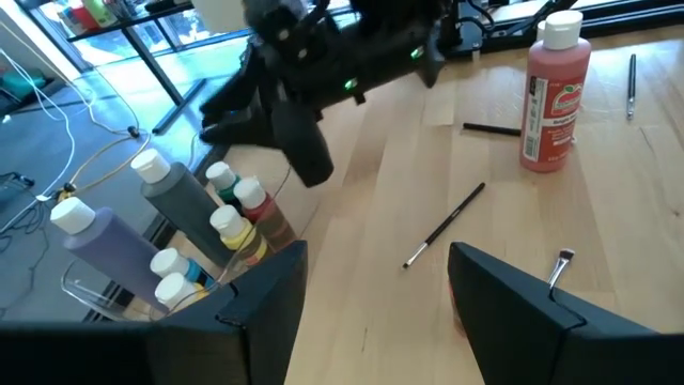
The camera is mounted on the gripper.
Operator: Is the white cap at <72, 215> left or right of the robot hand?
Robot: left
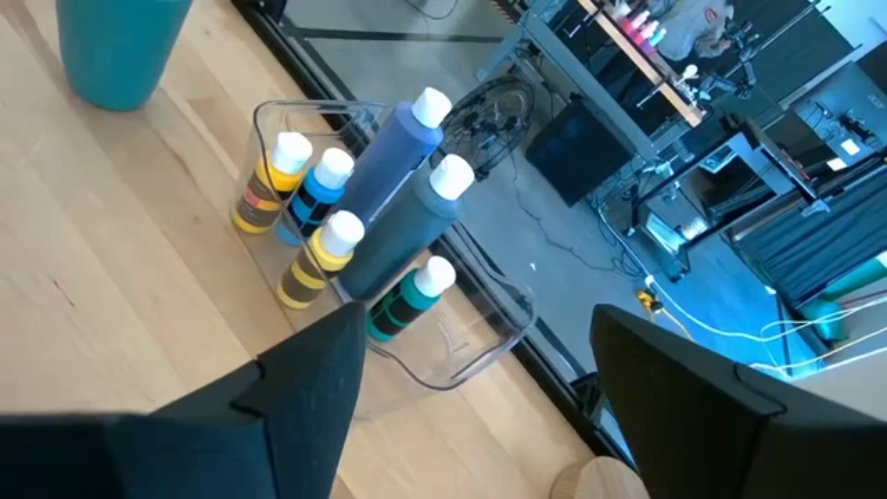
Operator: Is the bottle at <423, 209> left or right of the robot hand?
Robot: left
